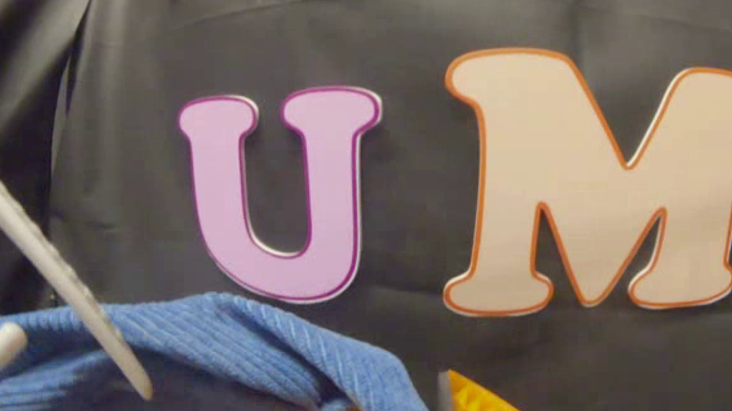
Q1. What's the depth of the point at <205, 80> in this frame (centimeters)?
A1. 47.4

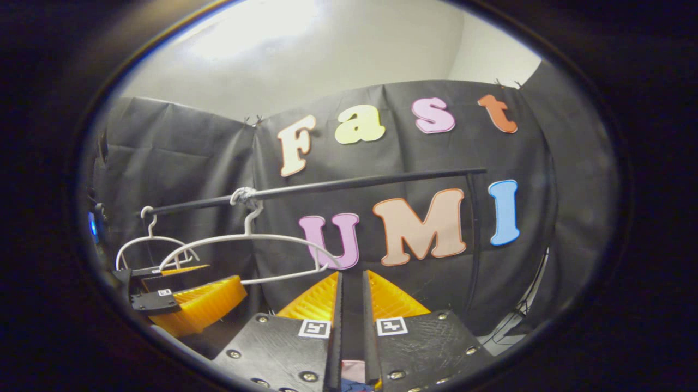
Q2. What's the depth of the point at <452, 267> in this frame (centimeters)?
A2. 56.3

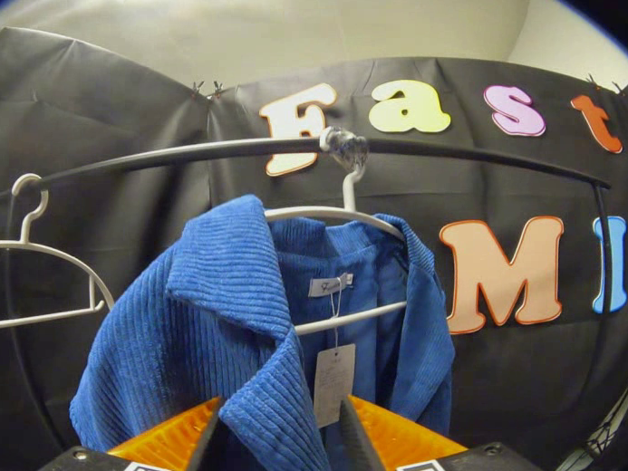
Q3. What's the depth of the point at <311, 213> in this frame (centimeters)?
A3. 19.3

